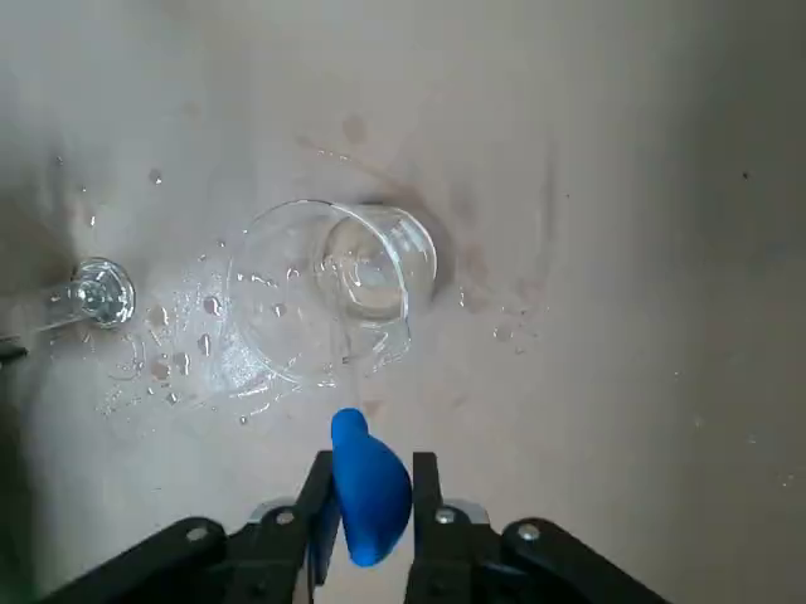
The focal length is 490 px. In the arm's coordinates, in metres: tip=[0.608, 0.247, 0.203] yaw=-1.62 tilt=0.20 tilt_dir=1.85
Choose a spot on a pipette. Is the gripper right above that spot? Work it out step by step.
Pipette: at (370, 488)
Spot straight below the gripper: (377, 474)
Error right in the image ≈ 0.004 m
Error up in the image ≈ 0.006 m (measured in the arm's xy plane; from this camera angle, the point appears below the landing spot)
Image right, in the arm's axes = (cos(yaw), sin(yaw)) = (cos(-1.62), sin(-1.62)) = (-0.049, -0.999)
Image up, in the arm's axes = (-sin(yaw), cos(yaw)) = (0.999, -0.049)
Move = error right × image right + error up × image up = 0.004 × (-0.049, -0.999) + 0.006 × (0.999, -0.049) = (0.006, -0.004) m
Goal = tip + move = (0.608, 0.247) + (0.006, -0.004) = (0.614, 0.243) m
Distance to move = √(0.006² + (-0.004)²) = 0.007 m
Lined up (within 0.02 m)? 0.007 < 0.02, so yes
